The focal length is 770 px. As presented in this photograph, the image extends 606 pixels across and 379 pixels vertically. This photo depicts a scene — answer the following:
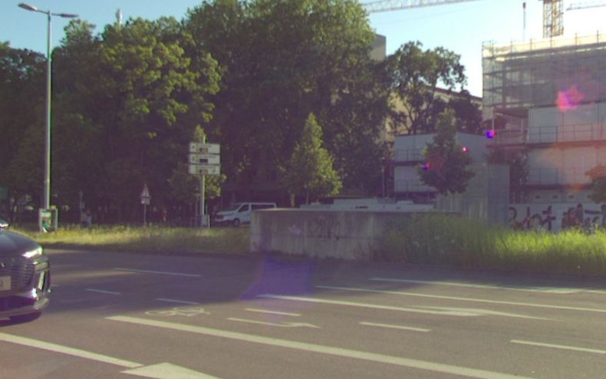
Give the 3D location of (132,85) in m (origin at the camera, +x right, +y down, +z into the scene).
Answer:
(-14.07, -8.35, 64.28)

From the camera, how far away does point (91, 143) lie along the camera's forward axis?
198 ft

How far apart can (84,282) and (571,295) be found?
8.85 m

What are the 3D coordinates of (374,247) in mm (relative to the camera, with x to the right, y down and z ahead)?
(1541, 1199, 16292)

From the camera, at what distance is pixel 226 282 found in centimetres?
1407

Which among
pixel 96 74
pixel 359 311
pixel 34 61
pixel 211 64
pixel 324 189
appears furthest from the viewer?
pixel 34 61

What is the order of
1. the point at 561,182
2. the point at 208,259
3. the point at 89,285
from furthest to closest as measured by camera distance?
the point at 561,182 > the point at 208,259 > the point at 89,285

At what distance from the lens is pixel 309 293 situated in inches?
480

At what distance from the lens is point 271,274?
15506 millimetres

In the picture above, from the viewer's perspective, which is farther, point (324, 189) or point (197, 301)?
point (324, 189)

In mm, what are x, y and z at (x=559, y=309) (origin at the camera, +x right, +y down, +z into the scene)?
(3310, 1507, 9708)

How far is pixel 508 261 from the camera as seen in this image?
46.4ft

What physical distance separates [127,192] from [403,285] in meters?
55.1

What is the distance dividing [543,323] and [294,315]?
10.2 feet

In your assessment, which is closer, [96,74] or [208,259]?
[208,259]

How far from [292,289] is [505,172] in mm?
35354

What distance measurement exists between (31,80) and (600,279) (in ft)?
243

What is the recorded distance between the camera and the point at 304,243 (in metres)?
17.7

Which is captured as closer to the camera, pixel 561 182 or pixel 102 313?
pixel 102 313

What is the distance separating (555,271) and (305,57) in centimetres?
6697

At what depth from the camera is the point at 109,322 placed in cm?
984

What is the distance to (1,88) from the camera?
3059 inches

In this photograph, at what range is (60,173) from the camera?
60422 mm
